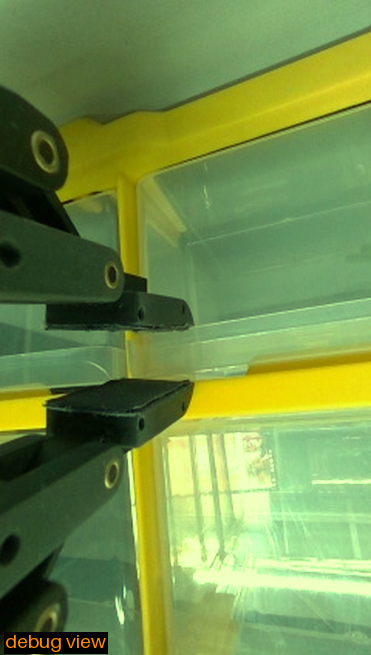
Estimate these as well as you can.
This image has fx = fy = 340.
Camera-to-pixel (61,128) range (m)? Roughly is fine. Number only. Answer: 0.13
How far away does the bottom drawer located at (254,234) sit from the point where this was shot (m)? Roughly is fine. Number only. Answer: 0.11
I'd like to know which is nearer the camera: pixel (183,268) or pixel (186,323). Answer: pixel (186,323)
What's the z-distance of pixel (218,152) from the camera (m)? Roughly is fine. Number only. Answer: 0.10
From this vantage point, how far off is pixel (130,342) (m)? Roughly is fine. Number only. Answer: 0.10
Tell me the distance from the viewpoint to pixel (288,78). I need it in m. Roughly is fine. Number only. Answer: 0.11
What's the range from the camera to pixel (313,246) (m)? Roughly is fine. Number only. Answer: 0.10
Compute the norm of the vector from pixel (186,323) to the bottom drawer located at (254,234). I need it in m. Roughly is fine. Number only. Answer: 0.04
